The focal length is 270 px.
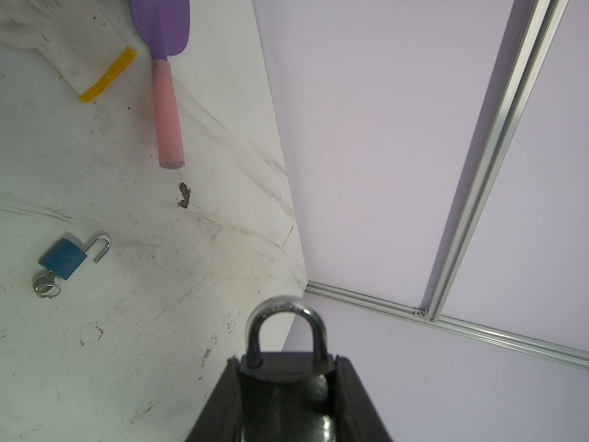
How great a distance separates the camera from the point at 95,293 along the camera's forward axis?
0.26 m

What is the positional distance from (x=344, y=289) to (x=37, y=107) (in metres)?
0.85

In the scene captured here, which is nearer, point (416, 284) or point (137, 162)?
point (137, 162)

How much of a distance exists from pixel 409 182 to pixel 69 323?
22.26 inches

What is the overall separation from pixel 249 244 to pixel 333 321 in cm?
48.3

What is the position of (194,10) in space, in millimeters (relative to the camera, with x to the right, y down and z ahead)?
(-120, -236, 322)

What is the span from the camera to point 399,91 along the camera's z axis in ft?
1.50

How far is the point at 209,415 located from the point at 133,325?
29.2 centimetres

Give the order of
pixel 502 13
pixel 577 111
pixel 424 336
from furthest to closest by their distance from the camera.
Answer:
pixel 424 336
pixel 577 111
pixel 502 13

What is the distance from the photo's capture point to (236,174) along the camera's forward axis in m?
0.45

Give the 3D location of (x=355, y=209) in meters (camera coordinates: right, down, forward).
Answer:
(0.149, -0.026, 0.657)

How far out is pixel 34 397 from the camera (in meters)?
0.22

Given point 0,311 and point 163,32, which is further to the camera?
point 163,32

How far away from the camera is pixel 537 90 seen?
1.245 feet

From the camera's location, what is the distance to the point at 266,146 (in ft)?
1.72

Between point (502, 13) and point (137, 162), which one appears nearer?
point (137, 162)

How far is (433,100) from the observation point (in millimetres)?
446

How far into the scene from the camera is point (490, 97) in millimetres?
415

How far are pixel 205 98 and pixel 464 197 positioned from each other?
19.32 inches

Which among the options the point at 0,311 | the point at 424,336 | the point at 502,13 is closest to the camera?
the point at 0,311

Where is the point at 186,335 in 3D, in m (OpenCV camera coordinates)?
(-0.157, 0.154, 0.387)

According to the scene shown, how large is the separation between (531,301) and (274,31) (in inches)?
30.46

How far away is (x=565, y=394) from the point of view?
656mm
